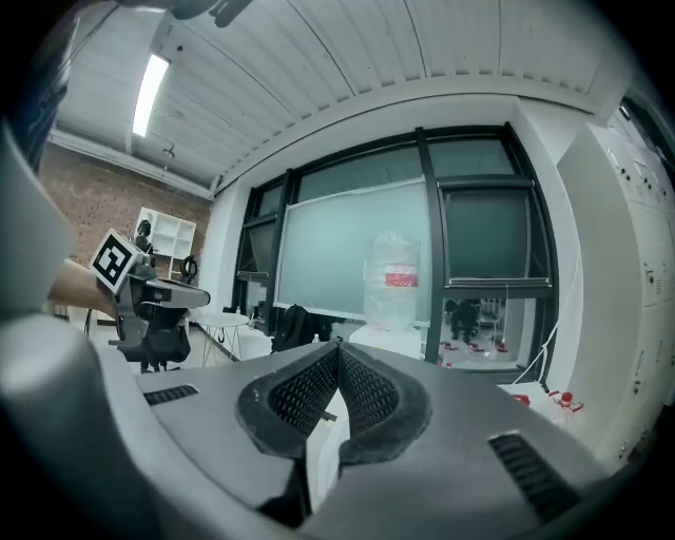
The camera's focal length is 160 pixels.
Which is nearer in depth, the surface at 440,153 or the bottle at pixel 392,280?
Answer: bottle at pixel 392,280
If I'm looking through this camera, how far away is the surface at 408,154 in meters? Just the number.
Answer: 1.36
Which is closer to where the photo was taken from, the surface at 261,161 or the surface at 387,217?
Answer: surface at 387,217
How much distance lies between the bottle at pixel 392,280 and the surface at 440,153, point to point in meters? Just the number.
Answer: 1.45
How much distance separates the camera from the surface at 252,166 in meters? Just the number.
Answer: 1.97
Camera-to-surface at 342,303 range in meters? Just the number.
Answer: 1.44
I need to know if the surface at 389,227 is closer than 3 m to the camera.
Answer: Yep
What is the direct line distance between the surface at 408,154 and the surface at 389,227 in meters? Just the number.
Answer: 0.85
